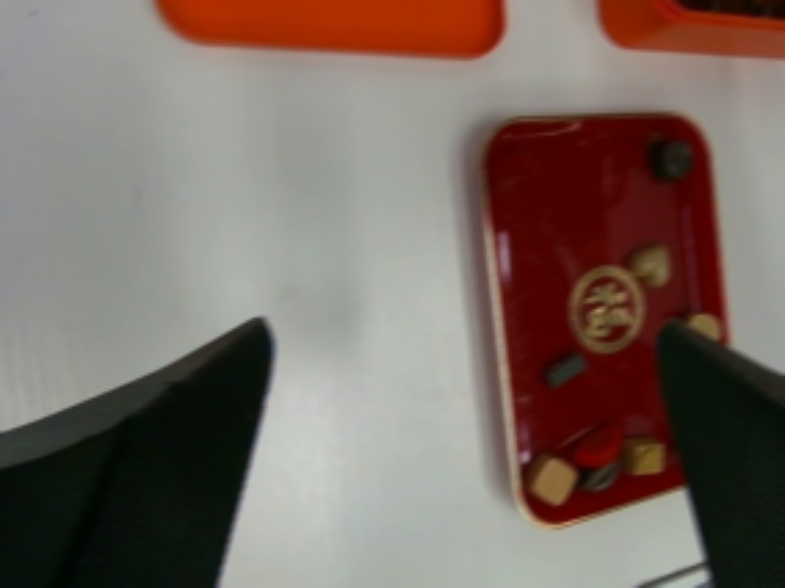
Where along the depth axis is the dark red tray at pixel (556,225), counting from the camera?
about 38.5 centimetres
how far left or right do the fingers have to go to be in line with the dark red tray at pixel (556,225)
right: 5.3 centimetres
